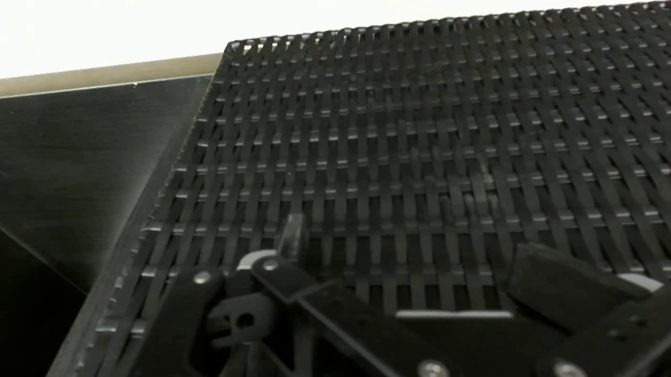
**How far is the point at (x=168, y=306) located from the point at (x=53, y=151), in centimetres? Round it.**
Straight line: 40 centimetres.

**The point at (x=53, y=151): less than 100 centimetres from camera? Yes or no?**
Yes

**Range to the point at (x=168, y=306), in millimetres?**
It's roughly 96 millimetres from the lens.

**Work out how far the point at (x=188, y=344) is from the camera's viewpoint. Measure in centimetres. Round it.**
I'd estimate 8 centimetres.

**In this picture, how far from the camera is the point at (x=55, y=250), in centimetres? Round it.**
54 centimetres, roughly.

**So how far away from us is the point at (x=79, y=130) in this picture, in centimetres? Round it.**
About 37 centimetres from the camera.

